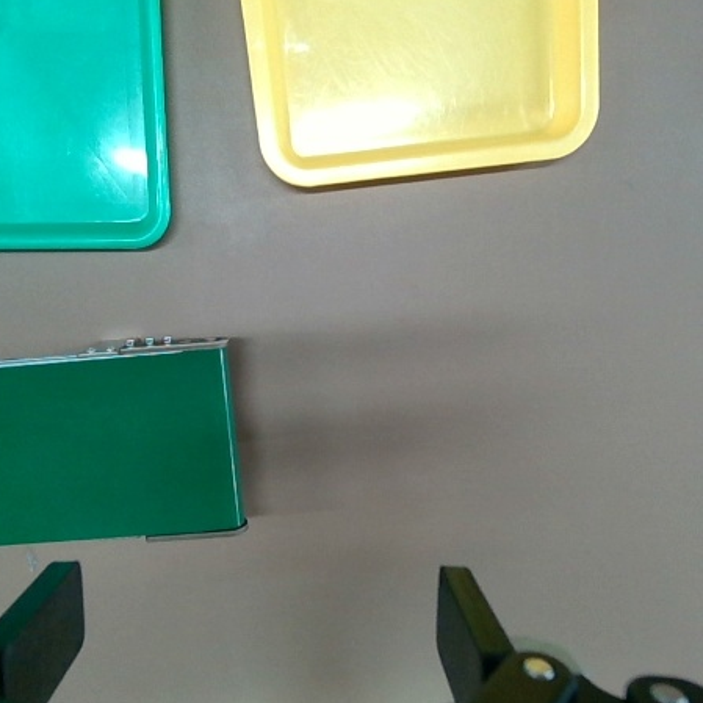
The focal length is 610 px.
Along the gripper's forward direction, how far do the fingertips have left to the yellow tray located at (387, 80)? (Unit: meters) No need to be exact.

approximately 0.35 metres

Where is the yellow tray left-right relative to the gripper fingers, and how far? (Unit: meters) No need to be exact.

0.08 metres to the right

